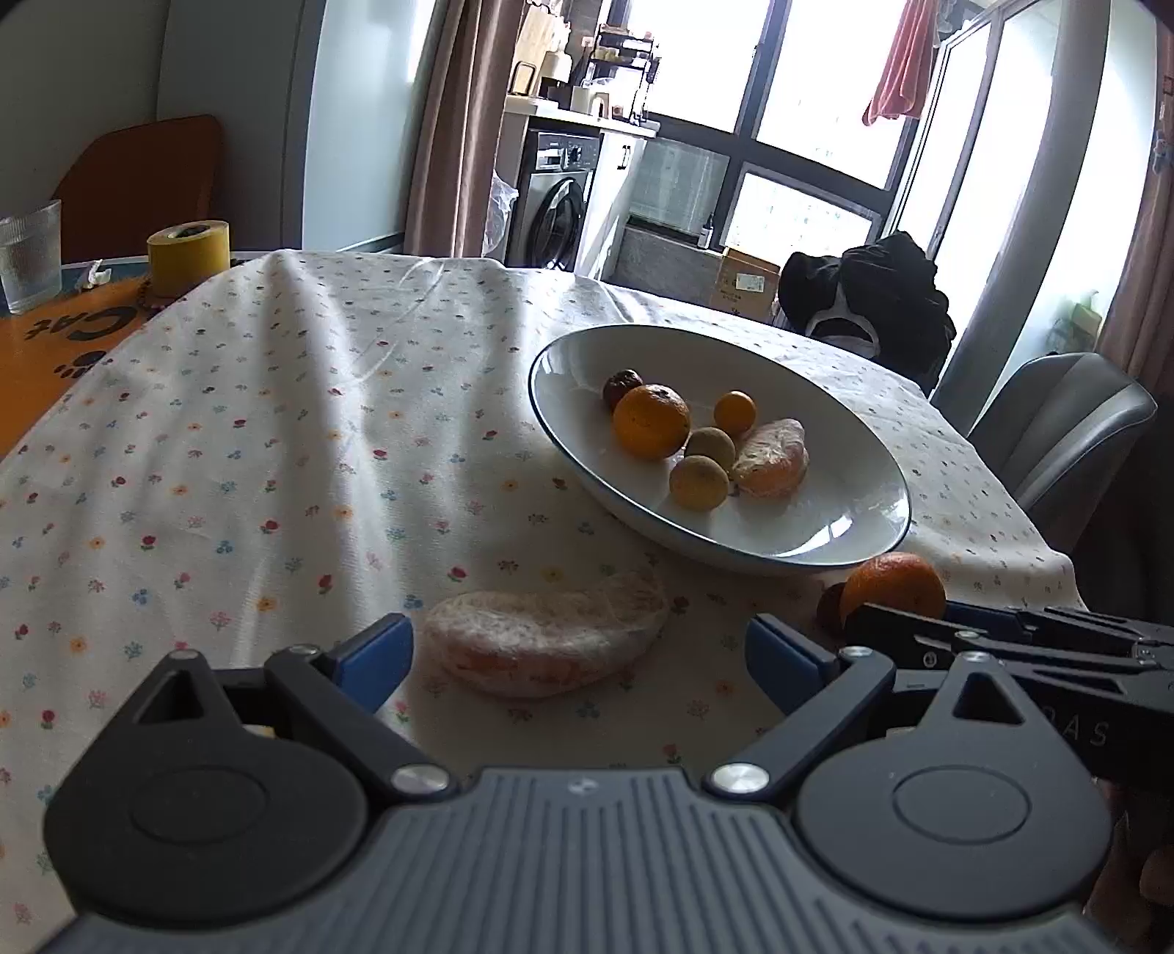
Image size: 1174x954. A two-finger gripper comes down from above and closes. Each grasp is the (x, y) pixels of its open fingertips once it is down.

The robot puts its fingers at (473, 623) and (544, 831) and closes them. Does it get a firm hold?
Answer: No

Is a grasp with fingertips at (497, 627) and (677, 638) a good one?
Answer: No

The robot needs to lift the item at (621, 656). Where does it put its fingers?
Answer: [[534, 575], [605, 717]]

